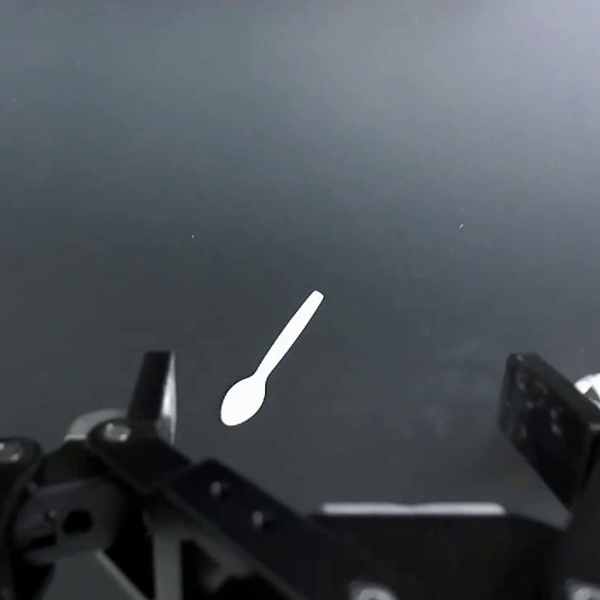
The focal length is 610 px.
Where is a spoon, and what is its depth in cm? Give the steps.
Pixel: (244, 398)
Edges: (224, 423), (319, 304)
Apparent size = sqrt((319 - 224)^2 + (423 - 304)^2) = 152 px
True size: about 14.0 cm
Distance = focal length * true size / apparent size = 610 * 14.0 / 152 = 56.2 cm
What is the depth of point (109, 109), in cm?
49.3
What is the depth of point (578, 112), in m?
0.489
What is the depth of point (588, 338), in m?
0.537
